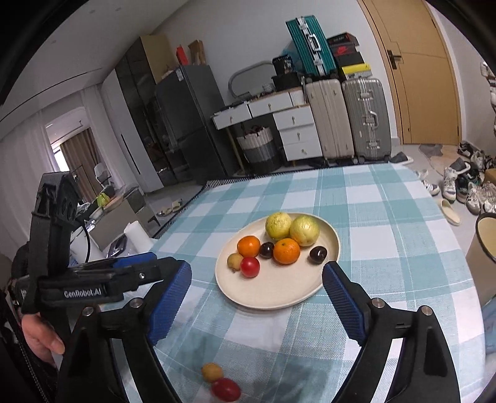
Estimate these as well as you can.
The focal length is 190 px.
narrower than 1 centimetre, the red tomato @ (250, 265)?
No.

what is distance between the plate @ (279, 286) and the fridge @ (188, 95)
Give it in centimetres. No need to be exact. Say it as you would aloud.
Two hundred forty-four centimetres.

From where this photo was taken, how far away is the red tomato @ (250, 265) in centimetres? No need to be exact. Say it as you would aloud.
Twenty-eight centimetres.

